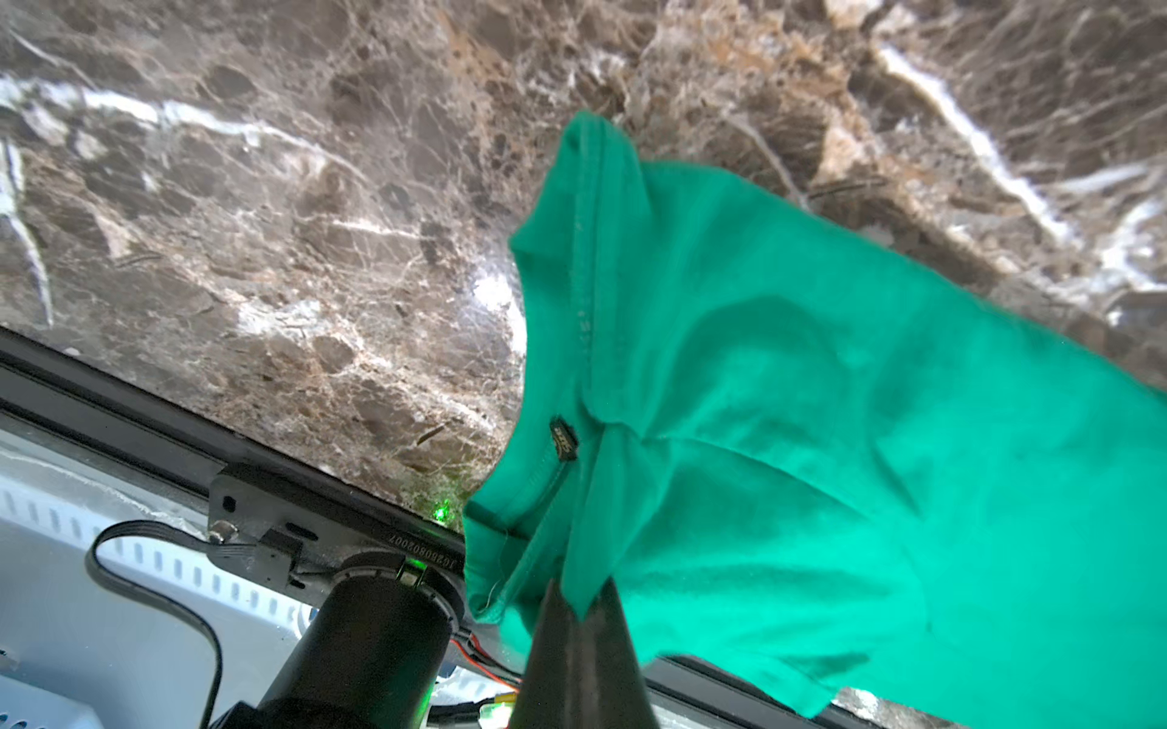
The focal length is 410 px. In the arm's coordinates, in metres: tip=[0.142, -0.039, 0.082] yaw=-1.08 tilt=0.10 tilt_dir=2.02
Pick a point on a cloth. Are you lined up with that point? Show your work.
Cloth: pixel (860, 492)
Where the gripper would land: (597, 409)
Gap right in the image ≈ 0.094 m
Gap up in the image ≈ -0.014 m
Image right, in the arm's axes = (cos(yaw), sin(yaw)) = (cos(-1.08), sin(-1.08)) = (0.471, -0.882)
Image up, in the arm's axes = (-sin(yaw), cos(yaw)) = (0.882, 0.471)
Move = gap right × image right + gap up × image up = 0.094 × (0.471, -0.882) + (-0.014) × (0.882, 0.471) = (0.032, -0.090) m
Goal = tip + move = (0.142, -0.039) + (0.032, -0.090) = (0.174, -0.129) m
Distance to move = √(0.032² + (-0.090)²) = 0.096 m
Lined up (within 0.02 m)? 0.096 ≥ 0.02, so no
